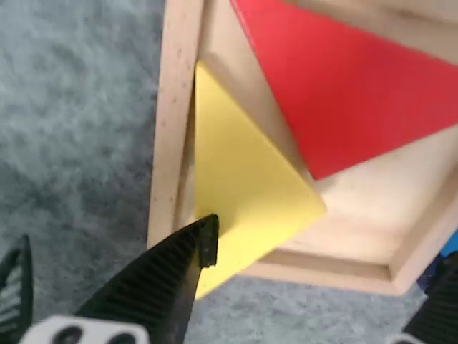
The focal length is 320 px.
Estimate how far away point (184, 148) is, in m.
0.118
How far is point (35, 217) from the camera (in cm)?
13.1
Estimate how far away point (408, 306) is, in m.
0.170
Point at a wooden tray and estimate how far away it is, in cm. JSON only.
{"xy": [391, 216], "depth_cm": 13.0}
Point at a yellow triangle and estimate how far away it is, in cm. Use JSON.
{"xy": [247, 184], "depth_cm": 11.8}
